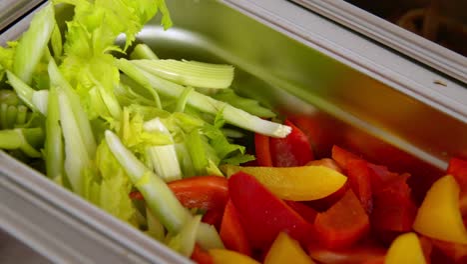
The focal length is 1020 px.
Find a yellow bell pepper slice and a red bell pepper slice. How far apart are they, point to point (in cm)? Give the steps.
Yellow bell pepper slice: pixel (294, 180), depth ≈ 54.2 cm
Red bell pepper slice: pixel (198, 192), depth ≈ 53.1 cm
Difference in the image plane ≈ 5.1 cm
Depth difference = 54.2 - 53.1 = 1.1 cm
Total distance = √(difference in the image plane² + depth difference²) = √(5.1² + 1.1²) = 5.2 cm
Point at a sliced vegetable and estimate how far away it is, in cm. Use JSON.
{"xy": [207, 103], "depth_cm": 57.8}
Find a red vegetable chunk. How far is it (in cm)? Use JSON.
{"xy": [264, 212], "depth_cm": 52.1}
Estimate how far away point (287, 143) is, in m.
0.58
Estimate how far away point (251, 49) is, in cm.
59.6
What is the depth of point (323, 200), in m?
0.56
